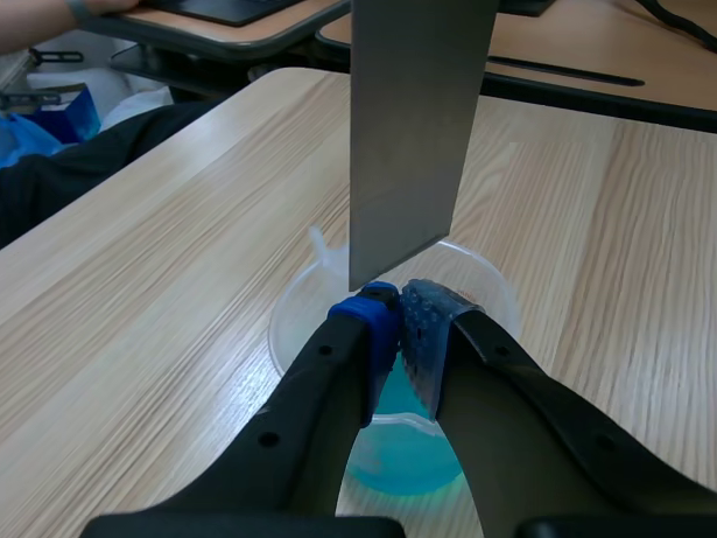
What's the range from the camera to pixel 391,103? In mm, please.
105 mm
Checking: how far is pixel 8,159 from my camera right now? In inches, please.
58.9 in
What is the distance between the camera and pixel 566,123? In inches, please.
17.6 in
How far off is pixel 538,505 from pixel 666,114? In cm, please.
51.1 cm
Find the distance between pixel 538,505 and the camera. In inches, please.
2.8 in
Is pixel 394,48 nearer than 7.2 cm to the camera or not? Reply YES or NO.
NO
